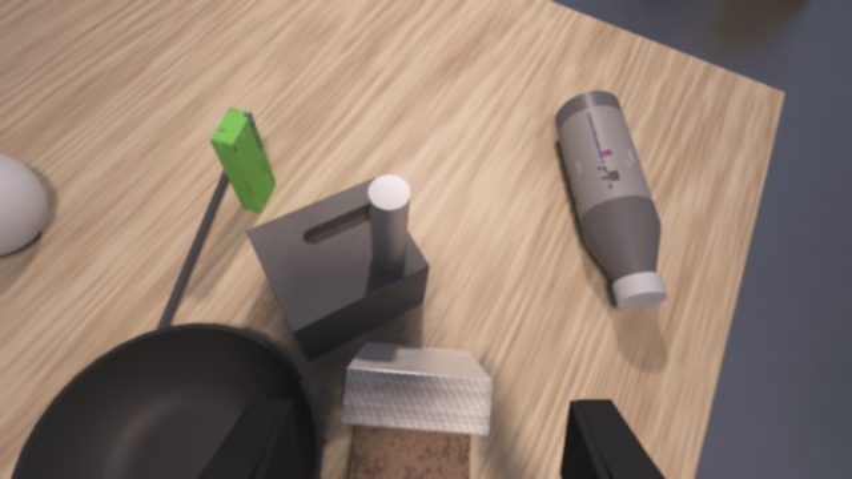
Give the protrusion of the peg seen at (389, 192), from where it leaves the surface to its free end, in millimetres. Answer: 62 millimeters
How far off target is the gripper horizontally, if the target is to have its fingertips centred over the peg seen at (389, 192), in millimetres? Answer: 111 millimeters
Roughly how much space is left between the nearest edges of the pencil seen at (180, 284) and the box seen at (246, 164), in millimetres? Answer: 16 millimeters
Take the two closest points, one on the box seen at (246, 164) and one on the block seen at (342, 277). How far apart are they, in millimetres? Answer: 45 millimeters
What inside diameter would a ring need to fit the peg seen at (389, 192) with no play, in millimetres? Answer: 19 millimeters
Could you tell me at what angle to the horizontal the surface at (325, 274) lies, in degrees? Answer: 0°
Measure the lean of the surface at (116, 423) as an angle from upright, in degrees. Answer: 53°
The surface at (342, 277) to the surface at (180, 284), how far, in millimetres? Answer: 120 millimeters
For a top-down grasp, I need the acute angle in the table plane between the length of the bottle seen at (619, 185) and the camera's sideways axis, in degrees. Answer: 86°
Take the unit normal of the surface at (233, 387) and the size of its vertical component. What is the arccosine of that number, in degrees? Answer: 32°
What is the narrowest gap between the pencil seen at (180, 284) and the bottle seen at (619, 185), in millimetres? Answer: 244 millimeters
